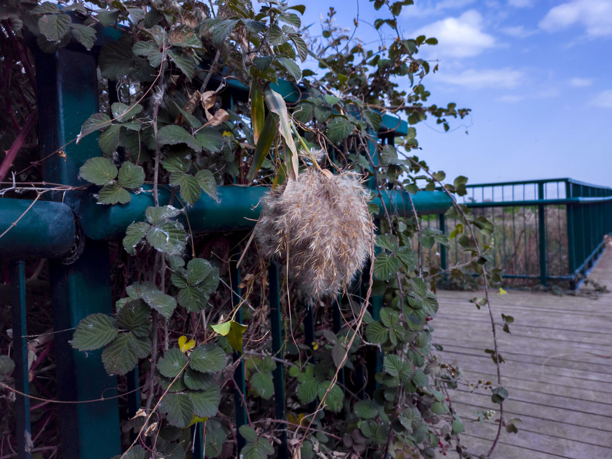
> I need the width of the teal painted metal pipe at pixel <224, 210>.
(1) 3.3 inches (2) 1.8 inches (3) 1.0 inches
(1) 3.3 inches
> Give the true size of the green painted metal post at pixel <542, 234> along its longest axis.
(1) 21.0 inches (2) 11.3 inches (3) 39.0 inches
(3) 39.0 inches
> Is the fluffy seed head at pixel <317, 229> small enough across to fit a 11 inches opening?
(1) No (2) Yes
(2) Yes
> Between the fluffy seed head at pixel <317, 229> and the teal painted metal pipe at pixel <224, 210>, what's the distance?
(1) 4.3 inches (2) 9.3 inches (3) 0.9 inches (4) 2.0 inches
(2) 9.3 inches
> How wide must the gripper open to fit around the green leaf at pixel <264, 144>?
(1) 0.5 inches (2) 1.0 inches
(2) 1.0 inches
